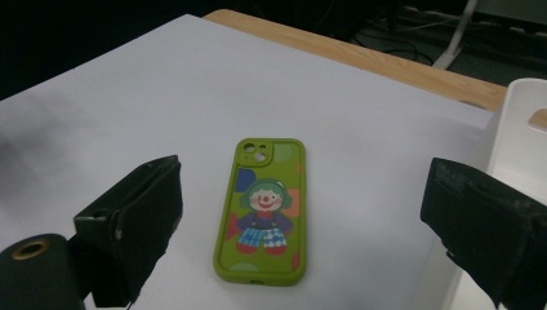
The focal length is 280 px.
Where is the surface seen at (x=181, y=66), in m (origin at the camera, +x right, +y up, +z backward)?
(-0.147, 0.142, -0.450)

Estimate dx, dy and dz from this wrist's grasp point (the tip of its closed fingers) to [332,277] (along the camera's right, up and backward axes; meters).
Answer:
(0.039, -0.090, -0.112)

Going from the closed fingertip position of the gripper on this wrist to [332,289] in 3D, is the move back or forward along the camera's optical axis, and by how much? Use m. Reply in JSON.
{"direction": "forward", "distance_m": 0.106}

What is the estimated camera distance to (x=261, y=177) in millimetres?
281

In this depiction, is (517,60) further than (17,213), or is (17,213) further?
(517,60)

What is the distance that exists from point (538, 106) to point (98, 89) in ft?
1.712

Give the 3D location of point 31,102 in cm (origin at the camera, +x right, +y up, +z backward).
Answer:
(-35.3, 7.6, -40.7)

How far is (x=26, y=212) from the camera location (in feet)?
0.922

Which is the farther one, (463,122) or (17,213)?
(463,122)

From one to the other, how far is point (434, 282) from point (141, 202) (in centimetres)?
18.5

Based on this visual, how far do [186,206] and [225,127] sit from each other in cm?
11.4

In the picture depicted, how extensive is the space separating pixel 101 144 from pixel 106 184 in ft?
0.222

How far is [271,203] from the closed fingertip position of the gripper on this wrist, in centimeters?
15.3

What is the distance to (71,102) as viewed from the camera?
0.402 metres

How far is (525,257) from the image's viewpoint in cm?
5.9

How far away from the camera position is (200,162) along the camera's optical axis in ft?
1.026

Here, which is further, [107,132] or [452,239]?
[107,132]

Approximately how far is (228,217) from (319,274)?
91 millimetres

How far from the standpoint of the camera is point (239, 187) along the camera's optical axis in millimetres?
274

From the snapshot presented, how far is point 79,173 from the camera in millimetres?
311

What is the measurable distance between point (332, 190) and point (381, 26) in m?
1.896

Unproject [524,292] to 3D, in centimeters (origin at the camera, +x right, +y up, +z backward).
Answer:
(5.4, -3.0, -6.0)

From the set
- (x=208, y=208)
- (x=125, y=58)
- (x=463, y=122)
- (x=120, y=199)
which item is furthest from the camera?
(x=125, y=58)

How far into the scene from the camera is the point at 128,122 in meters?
0.366

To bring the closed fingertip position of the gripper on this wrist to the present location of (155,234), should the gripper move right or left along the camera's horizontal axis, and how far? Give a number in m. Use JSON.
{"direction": "left", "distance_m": 0.039}

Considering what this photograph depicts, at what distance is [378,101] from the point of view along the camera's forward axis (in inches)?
14.38

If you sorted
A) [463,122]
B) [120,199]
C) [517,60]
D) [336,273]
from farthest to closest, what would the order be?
[517,60] → [463,122] → [336,273] → [120,199]
